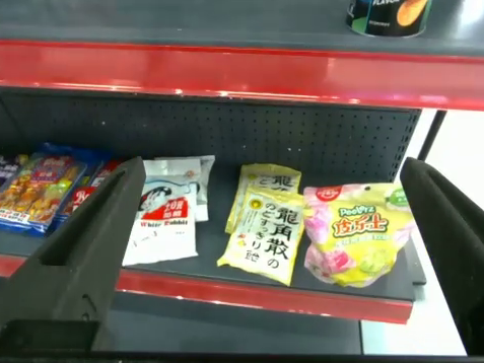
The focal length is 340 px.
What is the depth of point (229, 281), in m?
0.578
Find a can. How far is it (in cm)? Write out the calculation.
Position in the image: (392, 17)
Edges: (347, 17), (426, 17)
Span in pixels = 426 - 347 = 79 px
Physical span ≈ 5.9 cm
Depth = focal length × physical span / span in pixels = 340 × 5.9 / 79 = 25.4 cm
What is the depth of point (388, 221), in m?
0.504
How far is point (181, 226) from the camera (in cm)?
62.4
